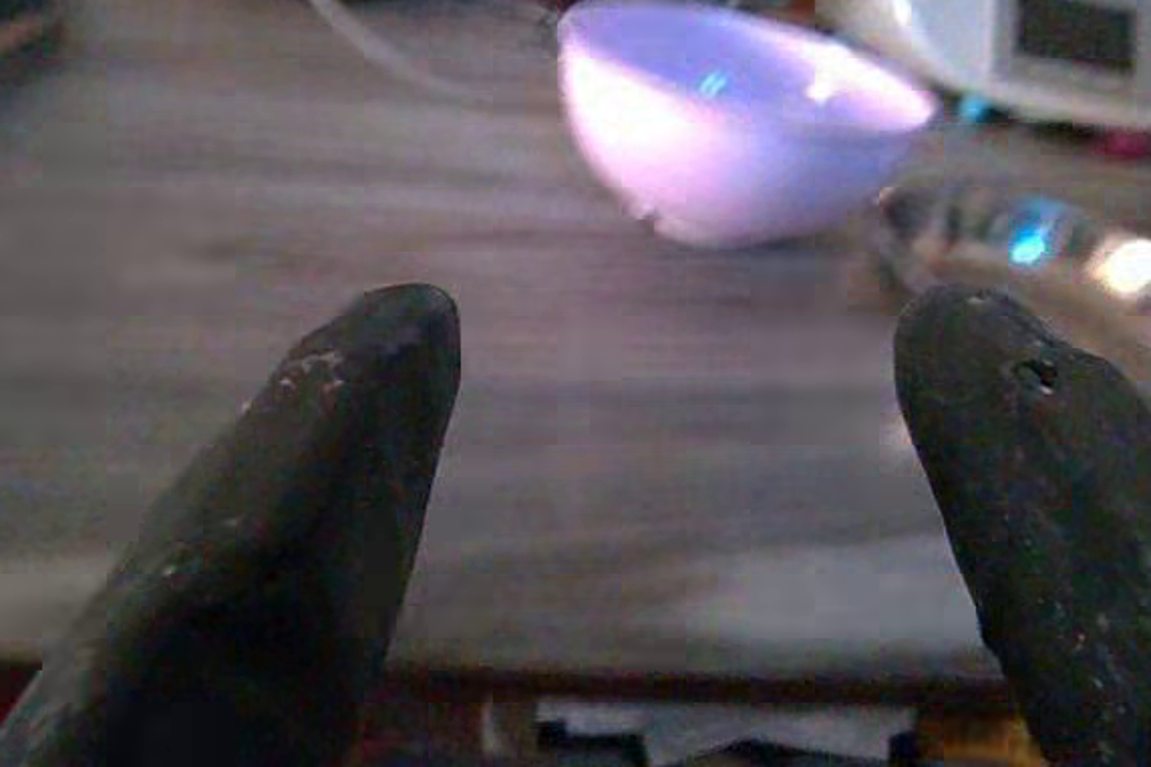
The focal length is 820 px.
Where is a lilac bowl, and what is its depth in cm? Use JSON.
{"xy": [739, 131], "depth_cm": 27.0}
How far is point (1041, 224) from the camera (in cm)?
33.4
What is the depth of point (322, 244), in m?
0.266
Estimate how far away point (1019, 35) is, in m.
0.564
